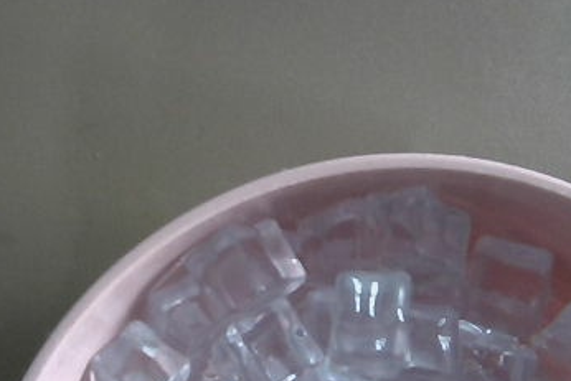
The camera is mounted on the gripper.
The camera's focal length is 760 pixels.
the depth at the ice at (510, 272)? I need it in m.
0.222

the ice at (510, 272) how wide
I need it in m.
0.024

